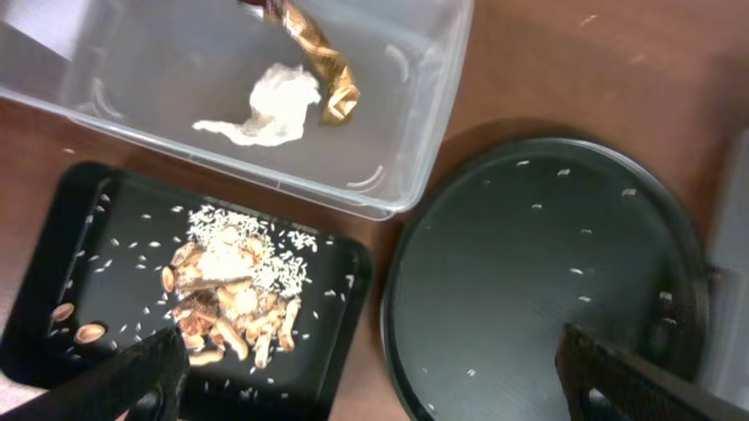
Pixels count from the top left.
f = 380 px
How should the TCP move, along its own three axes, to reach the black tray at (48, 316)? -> Left by 29.1 cm, down by 15.9 cm, forward by 18.8 cm.
